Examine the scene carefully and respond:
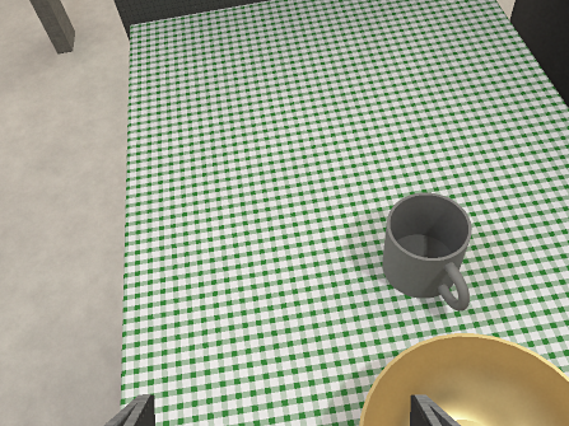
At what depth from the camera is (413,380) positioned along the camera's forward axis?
1.582 ft

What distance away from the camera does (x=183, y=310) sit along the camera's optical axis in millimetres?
575

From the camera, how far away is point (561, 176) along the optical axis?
633 mm

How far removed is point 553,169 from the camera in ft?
2.10

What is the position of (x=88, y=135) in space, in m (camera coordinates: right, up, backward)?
(-0.702, 0.278, -1.931)

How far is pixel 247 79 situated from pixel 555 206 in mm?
436

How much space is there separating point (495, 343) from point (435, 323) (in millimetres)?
82

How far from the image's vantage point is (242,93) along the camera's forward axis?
76.5cm

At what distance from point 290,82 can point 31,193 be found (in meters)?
1.34

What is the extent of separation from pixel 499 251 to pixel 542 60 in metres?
0.51

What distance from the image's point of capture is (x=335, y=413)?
50.0 cm

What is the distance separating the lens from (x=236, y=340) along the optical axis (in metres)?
0.55

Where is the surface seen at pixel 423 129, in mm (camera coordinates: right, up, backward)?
(177, 107, -695)

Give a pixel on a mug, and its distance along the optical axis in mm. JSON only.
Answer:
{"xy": [428, 237], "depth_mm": 596}

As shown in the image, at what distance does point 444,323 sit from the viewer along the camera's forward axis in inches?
21.30
